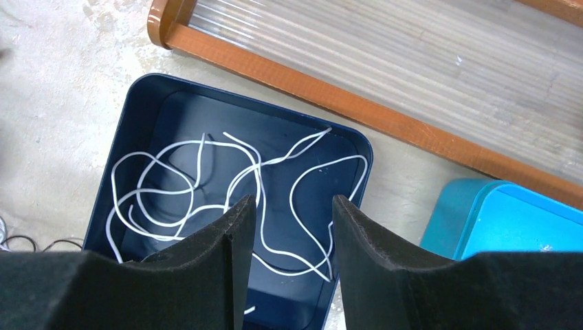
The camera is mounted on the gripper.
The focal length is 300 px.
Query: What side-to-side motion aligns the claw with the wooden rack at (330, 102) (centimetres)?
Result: right 2.9
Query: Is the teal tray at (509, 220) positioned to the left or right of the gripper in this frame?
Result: right
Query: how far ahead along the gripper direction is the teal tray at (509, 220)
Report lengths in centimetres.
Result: 5.2
